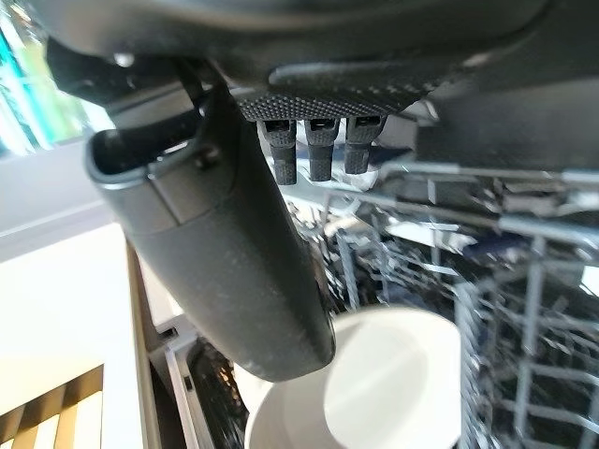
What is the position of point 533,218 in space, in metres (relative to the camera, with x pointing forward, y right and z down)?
(0.178, 0.147, -0.010)

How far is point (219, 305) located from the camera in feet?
0.243

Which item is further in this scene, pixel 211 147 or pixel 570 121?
pixel 570 121

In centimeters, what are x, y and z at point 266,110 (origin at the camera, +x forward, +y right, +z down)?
(8.7, -1.0, -3.8)

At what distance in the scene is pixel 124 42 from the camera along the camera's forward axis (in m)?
0.048

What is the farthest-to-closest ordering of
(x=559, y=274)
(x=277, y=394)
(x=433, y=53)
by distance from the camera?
(x=277, y=394)
(x=559, y=274)
(x=433, y=53)

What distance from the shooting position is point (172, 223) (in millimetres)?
60

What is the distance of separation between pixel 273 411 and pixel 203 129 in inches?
10.65

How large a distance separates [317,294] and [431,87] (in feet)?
0.214

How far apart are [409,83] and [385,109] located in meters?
0.021

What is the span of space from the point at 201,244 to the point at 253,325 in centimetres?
3.0

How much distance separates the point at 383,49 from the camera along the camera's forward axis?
0.177ft

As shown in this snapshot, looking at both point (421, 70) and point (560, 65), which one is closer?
point (421, 70)

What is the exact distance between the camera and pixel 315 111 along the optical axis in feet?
0.290

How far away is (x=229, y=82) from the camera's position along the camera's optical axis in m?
0.061

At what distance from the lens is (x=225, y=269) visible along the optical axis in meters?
0.069

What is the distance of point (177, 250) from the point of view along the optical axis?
64 millimetres

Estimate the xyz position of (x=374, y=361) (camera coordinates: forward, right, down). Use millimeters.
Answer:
(280, 74, 127)

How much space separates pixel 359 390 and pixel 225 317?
10.46 inches

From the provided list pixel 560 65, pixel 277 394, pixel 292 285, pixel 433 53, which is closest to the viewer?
pixel 433 53

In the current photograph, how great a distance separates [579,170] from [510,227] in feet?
0.153

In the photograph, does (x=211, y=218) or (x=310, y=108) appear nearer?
(x=211, y=218)

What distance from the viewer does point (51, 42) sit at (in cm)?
4.8
